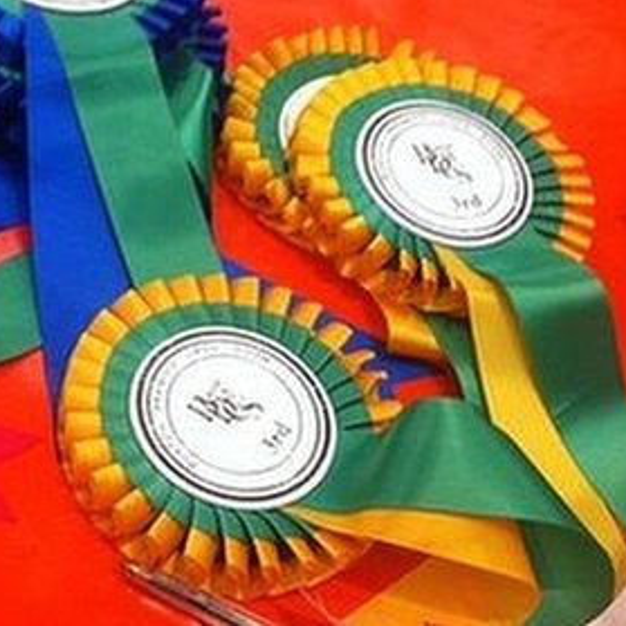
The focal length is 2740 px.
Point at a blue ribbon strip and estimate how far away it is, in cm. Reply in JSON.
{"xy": [66, 214], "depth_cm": 83.1}
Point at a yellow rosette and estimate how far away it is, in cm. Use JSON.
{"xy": [483, 261], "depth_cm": 84.1}
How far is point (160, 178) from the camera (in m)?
0.84
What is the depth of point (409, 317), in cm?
84.0
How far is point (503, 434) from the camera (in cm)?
79.5
